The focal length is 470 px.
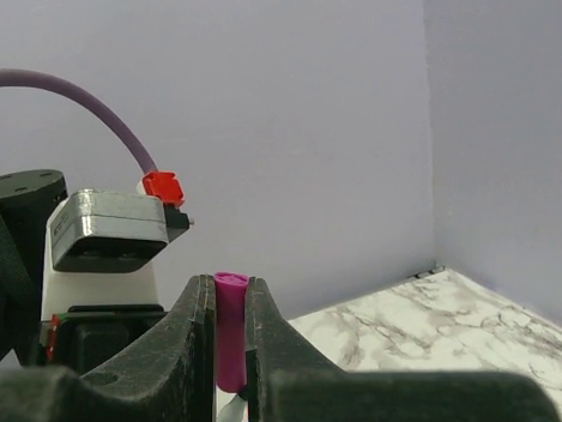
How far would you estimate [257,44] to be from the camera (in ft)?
2.21

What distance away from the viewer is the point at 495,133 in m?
0.70

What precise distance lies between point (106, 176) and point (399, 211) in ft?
1.64

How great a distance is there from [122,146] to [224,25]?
21.7 cm

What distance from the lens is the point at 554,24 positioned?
57.6 centimetres

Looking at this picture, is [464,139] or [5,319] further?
[464,139]

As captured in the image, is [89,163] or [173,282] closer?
[89,163]

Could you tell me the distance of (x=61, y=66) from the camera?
22.97 inches

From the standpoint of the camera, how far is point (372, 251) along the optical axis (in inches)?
33.29

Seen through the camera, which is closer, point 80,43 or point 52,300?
point 52,300

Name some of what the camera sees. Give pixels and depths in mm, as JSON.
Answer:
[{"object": "pink pen cap", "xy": [230, 327], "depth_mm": 137}]

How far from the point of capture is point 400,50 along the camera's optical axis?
2.503 feet

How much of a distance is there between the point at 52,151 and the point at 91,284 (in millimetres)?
460

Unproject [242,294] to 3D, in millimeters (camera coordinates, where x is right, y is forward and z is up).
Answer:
(-11, 137, -24)

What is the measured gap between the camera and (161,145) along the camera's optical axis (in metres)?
0.66

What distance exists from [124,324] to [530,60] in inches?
23.98

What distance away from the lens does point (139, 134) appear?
0.64 m

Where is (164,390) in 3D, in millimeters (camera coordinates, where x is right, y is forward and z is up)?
(-16, 63, -25)
